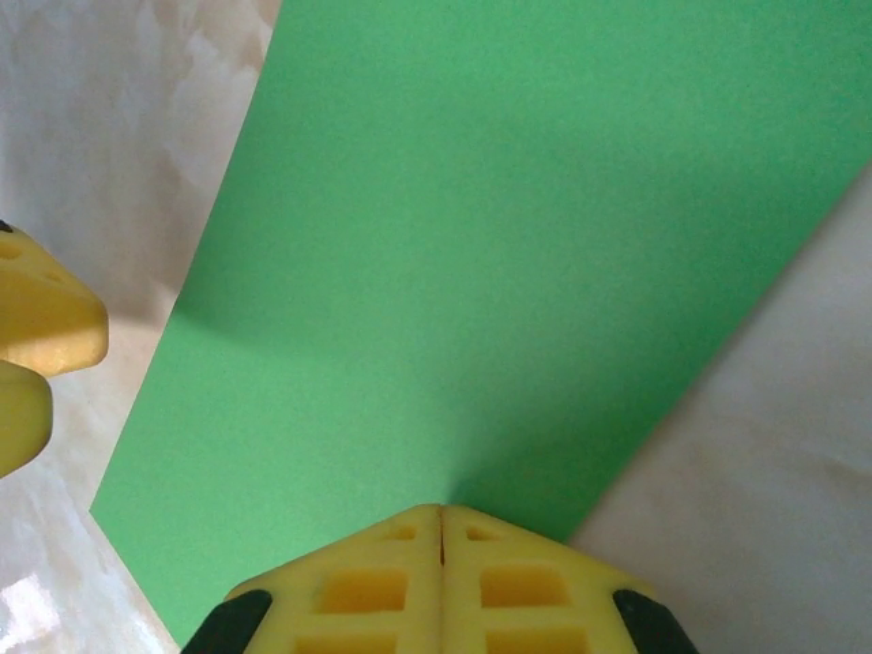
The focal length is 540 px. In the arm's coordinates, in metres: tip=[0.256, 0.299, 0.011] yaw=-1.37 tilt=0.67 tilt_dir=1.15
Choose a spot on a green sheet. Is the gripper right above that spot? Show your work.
Green sheet: at (497, 221)
Where the gripper would land: (447, 530)
Gap right in the picture ~ 0.010 m
Gap up in the picture ~ 0.053 m
Picture right, in the arm's axes = (cos(yaw), sin(yaw)) = (cos(-1.37), sin(-1.37)) = (0.199, -0.980)
Picture up, in the arm's axes = (-sin(yaw), cos(yaw)) = (0.980, 0.199)
Move = gap right * picture right + gap up * picture up = 0.010 * (0.199, -0.980) + 0.053 * (0.980, 0.199) = (0.054, 0.001) m
Target = tip + move = (0.256, 0.299) + (0.054, 0.001) = (0.310, 0.300) m
Length of the move = sqrt(0.054**2 + 0.001**2) = 0.054 m
Lined up (within 0.02 m)? 0.054 >= 0.02, so no
